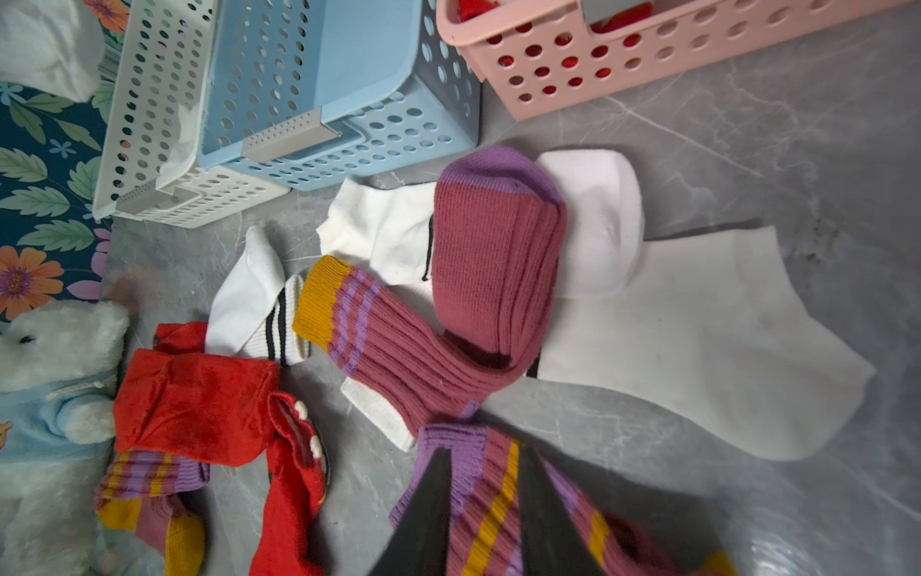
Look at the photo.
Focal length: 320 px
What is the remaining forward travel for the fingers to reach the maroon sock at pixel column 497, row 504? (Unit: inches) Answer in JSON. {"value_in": 1.8}
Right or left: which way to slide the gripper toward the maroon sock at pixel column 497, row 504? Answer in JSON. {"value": "right"}
